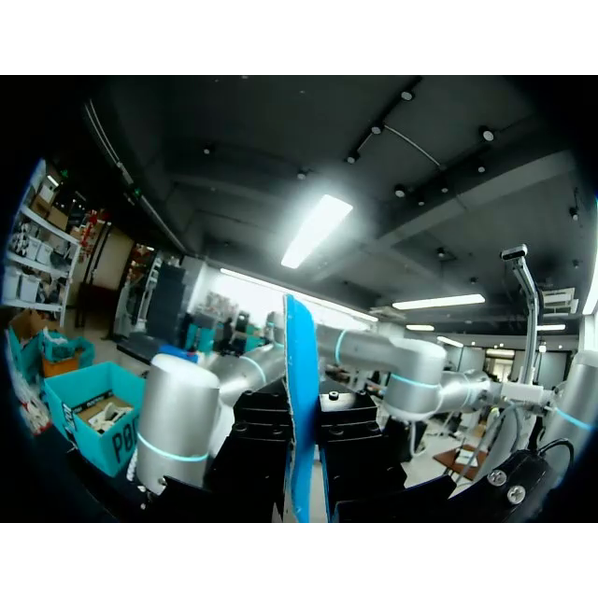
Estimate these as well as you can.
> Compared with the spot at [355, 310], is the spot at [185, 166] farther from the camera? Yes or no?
no
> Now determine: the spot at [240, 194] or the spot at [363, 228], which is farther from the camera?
Of the spot at [240, 194] and the spot at [363, 228], the more distant from the viewpoint is the spot at [363, 228].
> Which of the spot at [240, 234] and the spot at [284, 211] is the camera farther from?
Of the spot at [240, 234] and the spot at [284, 211], the more remote from the camera is the spot at [240, 234].
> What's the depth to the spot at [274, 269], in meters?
The camera is separated from the spot at [274, 269] by 5.97 m.
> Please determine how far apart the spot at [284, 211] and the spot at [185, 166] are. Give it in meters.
A straight line from the spot at [284, 211] to the spot at [185, 166] would be 2.05 m long.
